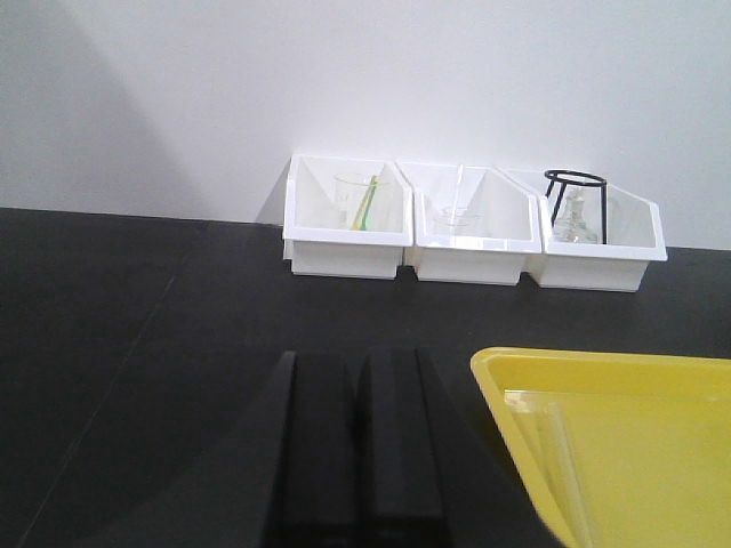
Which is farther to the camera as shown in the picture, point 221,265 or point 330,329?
point 221,265

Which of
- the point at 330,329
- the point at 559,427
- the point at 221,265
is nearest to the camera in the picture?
the point at 559,427

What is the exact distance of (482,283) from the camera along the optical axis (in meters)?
0.71

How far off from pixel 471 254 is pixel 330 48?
35.8cm

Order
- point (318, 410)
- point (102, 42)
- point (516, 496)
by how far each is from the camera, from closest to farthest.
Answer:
point (516, 496)
point (318, 410)
point (102, 42)

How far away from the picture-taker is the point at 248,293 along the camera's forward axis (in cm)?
63.0

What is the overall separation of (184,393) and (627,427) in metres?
0.35

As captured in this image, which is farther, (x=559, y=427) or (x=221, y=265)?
(x=221, y=265)

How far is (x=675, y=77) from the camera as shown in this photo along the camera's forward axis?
0.85 metres

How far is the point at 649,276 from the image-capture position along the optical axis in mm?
792

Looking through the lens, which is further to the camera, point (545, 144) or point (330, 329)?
point (545, 144)

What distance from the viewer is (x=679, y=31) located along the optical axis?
0.83 metres

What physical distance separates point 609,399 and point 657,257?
28.3cm

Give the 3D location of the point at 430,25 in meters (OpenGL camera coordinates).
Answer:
(0.111, 0.318, -0.801)

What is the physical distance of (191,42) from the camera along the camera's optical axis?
788 millimetres

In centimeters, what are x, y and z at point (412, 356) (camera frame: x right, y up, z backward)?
(1.2, -2.0, -10.8)

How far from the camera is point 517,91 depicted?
33.15 inches

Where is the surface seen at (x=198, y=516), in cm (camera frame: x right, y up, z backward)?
(-1.8, -3.1, -6.6)

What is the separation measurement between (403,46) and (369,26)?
0.182 feet

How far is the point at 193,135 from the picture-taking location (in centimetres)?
83.0

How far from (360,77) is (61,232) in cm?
46.6

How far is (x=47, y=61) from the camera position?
0.78 meters

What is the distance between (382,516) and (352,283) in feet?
2.00
